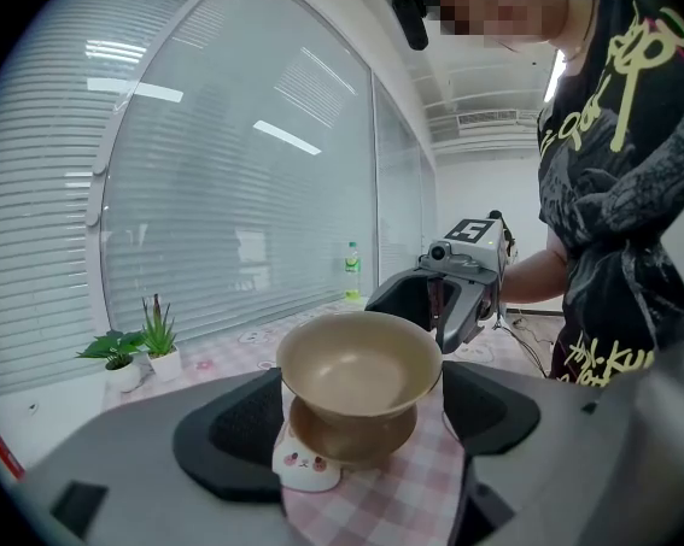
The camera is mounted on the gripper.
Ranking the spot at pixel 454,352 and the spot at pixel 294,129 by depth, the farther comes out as the spot at pixel 294,129.
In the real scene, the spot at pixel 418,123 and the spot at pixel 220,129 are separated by 94.6 in, point to point.
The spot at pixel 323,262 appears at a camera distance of 28.6 in.
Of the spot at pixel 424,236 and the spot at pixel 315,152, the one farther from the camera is the spot at pixel 424,236.
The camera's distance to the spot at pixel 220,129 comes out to 14.8 in.
